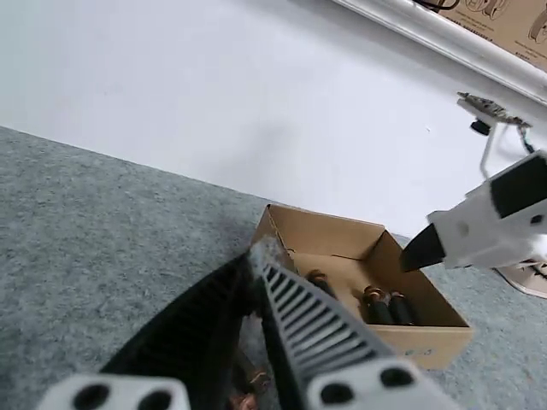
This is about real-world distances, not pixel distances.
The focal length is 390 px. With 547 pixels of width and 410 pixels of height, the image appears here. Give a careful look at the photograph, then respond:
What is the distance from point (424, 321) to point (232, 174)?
0.266m

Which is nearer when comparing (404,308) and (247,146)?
(404,308)

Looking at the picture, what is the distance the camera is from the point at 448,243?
0.855ft

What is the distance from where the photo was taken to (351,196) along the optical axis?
526mm

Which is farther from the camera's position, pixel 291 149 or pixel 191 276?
pixel 291 149

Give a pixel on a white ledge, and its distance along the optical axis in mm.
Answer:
(427, 35), 410 mm

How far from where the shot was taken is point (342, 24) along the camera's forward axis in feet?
1.339

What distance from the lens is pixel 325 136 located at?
0.473 meters

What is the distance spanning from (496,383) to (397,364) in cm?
36.6

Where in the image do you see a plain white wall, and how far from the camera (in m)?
[214, 95], 0.421 m

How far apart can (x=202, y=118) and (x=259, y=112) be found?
0.065m

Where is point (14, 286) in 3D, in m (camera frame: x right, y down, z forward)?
(-0.162, 0.050, 0.241)

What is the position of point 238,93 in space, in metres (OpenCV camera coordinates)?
(-0.038, -0.125, 0.425)

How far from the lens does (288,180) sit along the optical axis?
49.5cm

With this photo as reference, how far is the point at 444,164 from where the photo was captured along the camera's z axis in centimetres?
52.9

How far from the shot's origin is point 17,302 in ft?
0.765

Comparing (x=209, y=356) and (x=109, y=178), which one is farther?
(x=109, y=178)

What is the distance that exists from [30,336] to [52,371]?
2.6 cm

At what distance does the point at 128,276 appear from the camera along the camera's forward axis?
28.8cm
